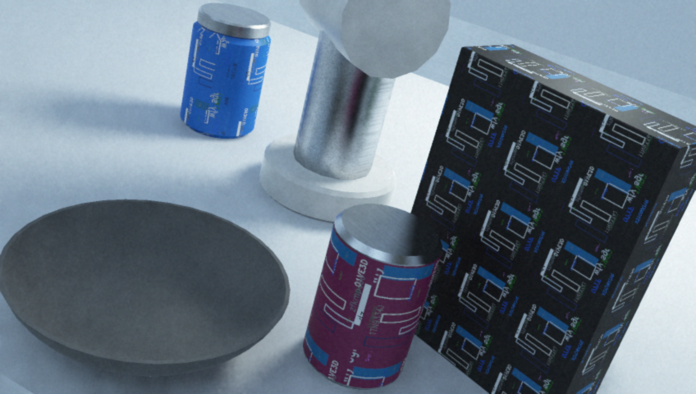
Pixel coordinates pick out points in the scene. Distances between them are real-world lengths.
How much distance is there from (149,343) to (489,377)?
0.240 metres

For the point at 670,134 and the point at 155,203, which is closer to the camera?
the point at 670,134

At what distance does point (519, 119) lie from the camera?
19.74 inches

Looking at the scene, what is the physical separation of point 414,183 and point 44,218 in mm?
424

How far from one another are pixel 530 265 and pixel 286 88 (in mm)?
589

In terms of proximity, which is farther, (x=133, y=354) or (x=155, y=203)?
(x=155, y=203)

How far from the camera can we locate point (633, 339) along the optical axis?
670mm

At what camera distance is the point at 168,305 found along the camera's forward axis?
1.820 feet

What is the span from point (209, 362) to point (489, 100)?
248 millimetres

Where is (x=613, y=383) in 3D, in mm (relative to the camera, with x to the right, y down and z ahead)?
(209, 147, 605)

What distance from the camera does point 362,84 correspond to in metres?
0.692

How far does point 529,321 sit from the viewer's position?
0.521 m

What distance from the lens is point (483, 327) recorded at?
55.0cm

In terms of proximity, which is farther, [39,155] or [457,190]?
[39,155]

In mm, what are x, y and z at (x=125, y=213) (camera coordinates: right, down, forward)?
(-171, 12, 592)

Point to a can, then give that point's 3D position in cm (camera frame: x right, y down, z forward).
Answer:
[370, 295], at (1.4, 6.2, 48.9)

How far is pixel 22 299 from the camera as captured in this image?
19.44 inches

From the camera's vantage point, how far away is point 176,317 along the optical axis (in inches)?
21.47
